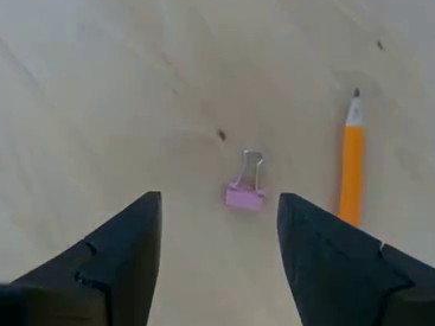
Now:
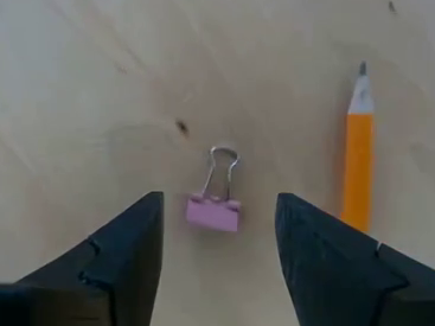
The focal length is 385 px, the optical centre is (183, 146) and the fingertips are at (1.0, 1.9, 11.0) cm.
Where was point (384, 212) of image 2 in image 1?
[373, 200]
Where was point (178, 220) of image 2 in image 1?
[220, 203]
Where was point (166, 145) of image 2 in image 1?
[208, 147]
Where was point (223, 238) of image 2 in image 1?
[253, 216]
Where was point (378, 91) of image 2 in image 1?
[369, 108]
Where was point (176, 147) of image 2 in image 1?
[216, 149]
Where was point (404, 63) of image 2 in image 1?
[389, 87]
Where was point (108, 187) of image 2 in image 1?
[165, 179]
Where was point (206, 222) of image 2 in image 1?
[241, 205]
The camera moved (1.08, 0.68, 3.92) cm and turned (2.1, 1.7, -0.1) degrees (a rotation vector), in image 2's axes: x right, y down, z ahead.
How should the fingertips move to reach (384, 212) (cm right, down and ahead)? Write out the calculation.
Same point in image 1: (373, 200)
Lens distortion: small
Without the rotation = (373, 200) rotated by (-2.1, -1.7, 0.1) degrees = (360, 214)
Disparity in x = 360 - 384 = -24 px
Pixels from centre = 360 - 183 = 177 px
Depth = (focal length * move right - pixels from centre * move ahead) / disparity = (385 * 1.08 - 177 * 3.92) / (-24) = (415.8 - 693.84) / (-24) = -278.04 / (-24) = 11.6 cm
Right of the camera = (x - centre x) * depth / focal length = (384 - 183) * 11.6 / 385 = 6.1 cm
Down from the camera = (y - centre y) * depth / focal length = (212 - 146) * 11.6 / 385 = 2.0 cm
From the fingertips = (right, down, depth) - fingertips = (6.1, 2.0, 11.6) - (1.0, 1.9, 11.0) = (5.1, 0.1, 0.6) cm
Would closing now pinch that exact spot? no
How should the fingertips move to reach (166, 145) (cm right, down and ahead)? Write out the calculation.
Same point in image 1: (208, 147)
Lens distortion: small
Without the rotation = (208, 147) rotated by (-2.1, -1.7, 0.1) degrees = (197, 161)
Disparity in x = 197 - 166 = 31 px
Pixels from centre = 197 - 183 = 14 px
Depth = (focal length * move right - pixels from centre * move ahead) / disparity = (385 * 1.08 - 14 * 3.92) / 31 = (415.8 - 54.88) / 31 = 360.92 / 31 = 11.6 cm
Right of the camera = (x - centre x) * depth / focal length = (166 - 183) * 11.6 / 385 = -0.5 cm
Down from the camera = (y - centre y) * depth / focal length = (145 - 146) * 11.6 / 385 = 0.0 cm
From the fingertips = (right, down, depth) - fingertips = (-0.5, 0.0, 11.6) - (1.0, 1.9, 11.0) = (-1.5, -1.9, 0.6) cm
Would closing now pinch that exact spot? maybe
